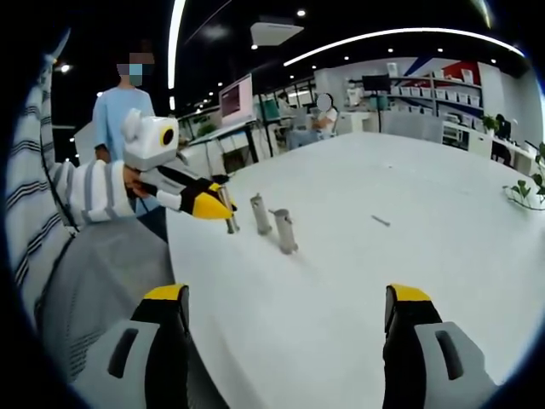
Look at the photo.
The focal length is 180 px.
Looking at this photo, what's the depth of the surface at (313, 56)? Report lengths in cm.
431.6 centimetres
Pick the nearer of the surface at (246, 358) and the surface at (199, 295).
The surface at (246, 358)
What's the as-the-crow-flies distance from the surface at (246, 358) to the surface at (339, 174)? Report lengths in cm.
46.1 centimetres
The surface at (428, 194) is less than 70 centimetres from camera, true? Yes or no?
Yes
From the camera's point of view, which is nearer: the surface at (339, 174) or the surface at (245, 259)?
The surface at (245, 259)
